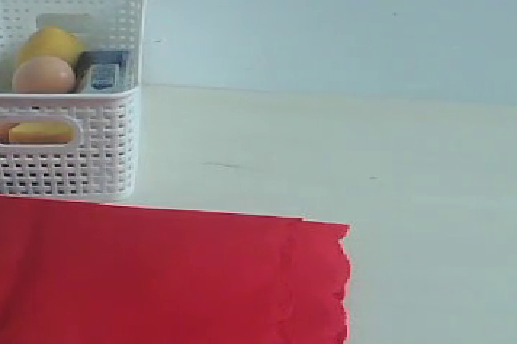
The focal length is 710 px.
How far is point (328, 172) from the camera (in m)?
0.569
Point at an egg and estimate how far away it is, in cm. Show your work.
Pixel: (47, 74)
Edges: (13, 74), (74, 74)
Size in pixels = 74 - 13 = 61 px
Physical size: about 5.0 cm
Distance from the camera = focal length * physical size / size in pixels = 710 * 5.0 / 61 = 58.2 cm
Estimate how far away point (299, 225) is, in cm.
47.9
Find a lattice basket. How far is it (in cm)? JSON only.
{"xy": [99, 151], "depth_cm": 50.0}
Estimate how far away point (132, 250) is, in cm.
46.5
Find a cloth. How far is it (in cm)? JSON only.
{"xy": [63, 324], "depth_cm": 41.7}
